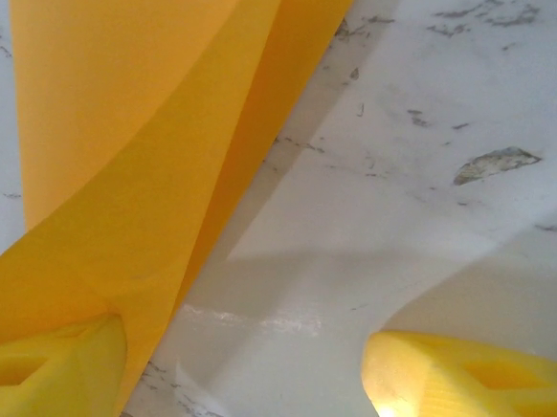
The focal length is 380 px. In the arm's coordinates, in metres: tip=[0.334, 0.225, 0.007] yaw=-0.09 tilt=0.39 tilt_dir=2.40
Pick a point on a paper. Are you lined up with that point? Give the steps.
Paper: at (162, 79)
Where the gripper would land: (259, 328)
Error right in the image ~ -0.022 m
Error up in the image ~ 0.062 m
Image right, in the arm's axes = (cos(yaw), sin(yaw)) = (cos(-0.09), sin(-0.09)) = (0.996, -0.090)
Image up, in the arm's axes = (-sin(yaw), cos(yaw)) = (0.090, 0.996)
Move = error right * image right + error up * image up = -0.022 * (0.996, -0.090) + 0.062 * (0.090, 0.996) = (-0.016, 0.064) m
New position = tip + move = (0.334, 0.225) + (-0.016, 0.064) = (0.318, 0.289) m
Distance to move = sqrt((-0.016)**2 + 0.064**2) = 0.066 m
Lined up (within 0.02 m)? 0.066 >= 0.02, so no
